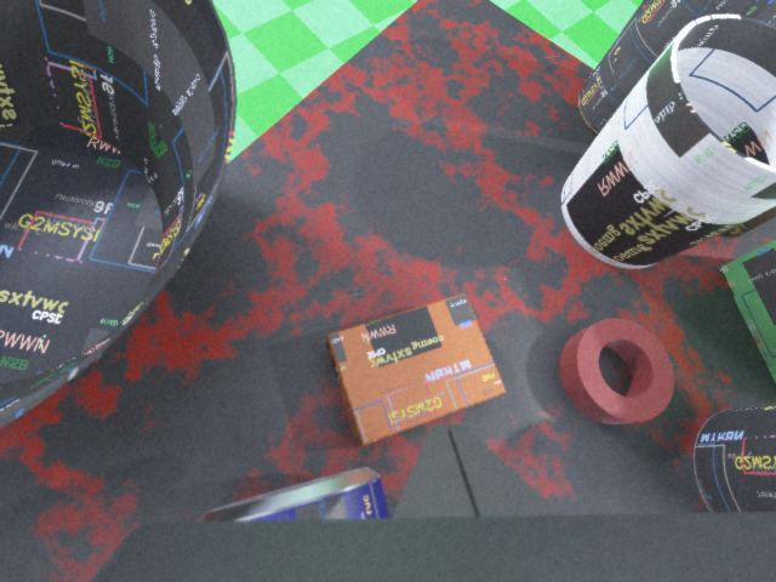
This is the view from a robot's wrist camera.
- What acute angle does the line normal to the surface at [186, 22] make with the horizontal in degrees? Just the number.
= 25
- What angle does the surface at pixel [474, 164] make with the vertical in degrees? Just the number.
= 90
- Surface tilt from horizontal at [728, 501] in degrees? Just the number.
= 90
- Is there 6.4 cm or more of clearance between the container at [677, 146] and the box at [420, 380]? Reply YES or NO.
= YES.
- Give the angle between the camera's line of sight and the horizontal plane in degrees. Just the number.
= 68
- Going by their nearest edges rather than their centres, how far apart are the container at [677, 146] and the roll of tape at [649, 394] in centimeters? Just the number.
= 4.2
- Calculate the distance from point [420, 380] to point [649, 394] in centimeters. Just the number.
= 12.7
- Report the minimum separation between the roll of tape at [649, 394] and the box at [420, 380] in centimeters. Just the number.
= 4.5
